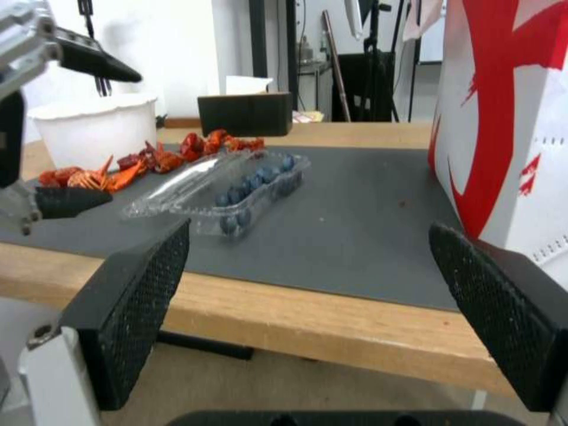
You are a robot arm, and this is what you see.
distance camera the spot at pixel (x=529, y=364)
In centimeters, please.

7.1

the camera and the spot at pixel (x=349, y=319) more than 40 centimetres apart? Yes or no?

No

If I'm looking through this camera, how far away is the spot at pixel (x=449, y=104)? In centimeters, please.

31.9

Give the range difference of the spot at pixel (x=471, y=293) relative to the spot at pixel (x=119, y=358). In centimeters, please.

2.0

